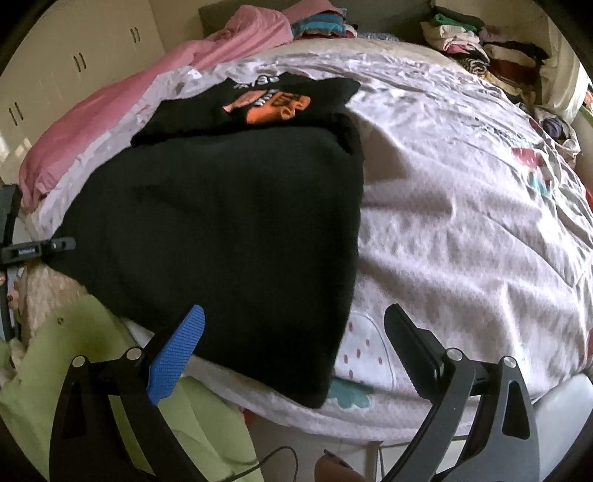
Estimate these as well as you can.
**Could you estimate how far pixel <408, 197> is from the camera? Measure in inches.**
5.9 inches

**Along the viewing direction, how far away is pixel <416, 101>? Measure in inches.**
10.9 inches

**Give the 3D distance separating pixel <444, 185> and pixel <408, 197>. Measure in inches.**
1.3 inches

